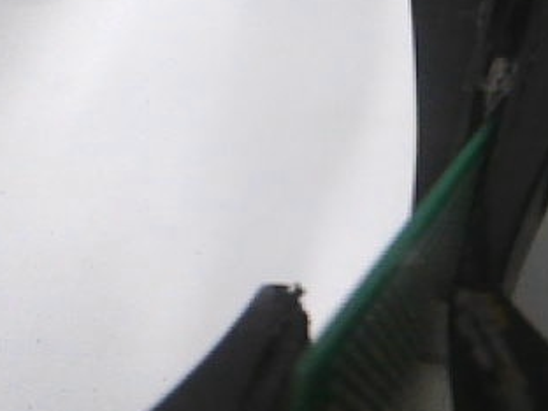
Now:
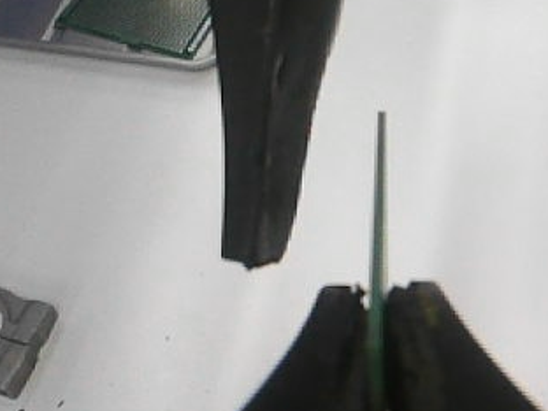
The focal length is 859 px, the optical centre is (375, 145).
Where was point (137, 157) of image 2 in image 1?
out of view
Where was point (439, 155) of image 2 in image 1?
[294, 94]
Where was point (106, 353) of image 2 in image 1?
out of view
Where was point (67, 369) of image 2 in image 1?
out of view
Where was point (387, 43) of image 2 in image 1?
out of view
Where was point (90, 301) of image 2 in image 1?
out of view
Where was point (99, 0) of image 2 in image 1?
out of view
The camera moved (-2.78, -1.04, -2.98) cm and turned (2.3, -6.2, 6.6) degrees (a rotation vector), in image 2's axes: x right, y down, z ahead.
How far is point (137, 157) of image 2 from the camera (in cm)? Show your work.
Same point in image 1: out of view, so can't triangulate
Estimated depth ~ 41.8 cm
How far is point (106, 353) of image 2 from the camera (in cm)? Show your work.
Same point in image 1: out of view, so can't triangulate
Estimated depth ~ 35.7 cm
